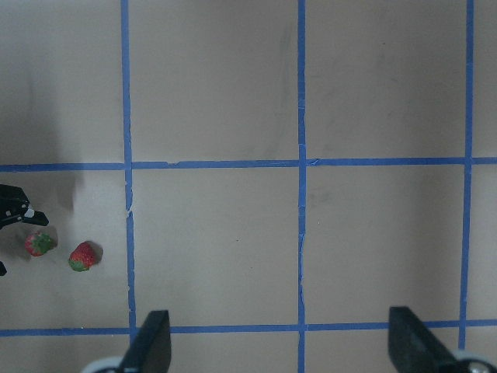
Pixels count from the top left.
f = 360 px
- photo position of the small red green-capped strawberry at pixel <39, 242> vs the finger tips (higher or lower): higher
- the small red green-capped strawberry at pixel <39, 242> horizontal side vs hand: left
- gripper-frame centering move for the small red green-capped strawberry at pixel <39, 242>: 29.9 cm left / 5.0 cm down
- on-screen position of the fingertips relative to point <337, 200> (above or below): below
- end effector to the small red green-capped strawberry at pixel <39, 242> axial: 31.7 cm
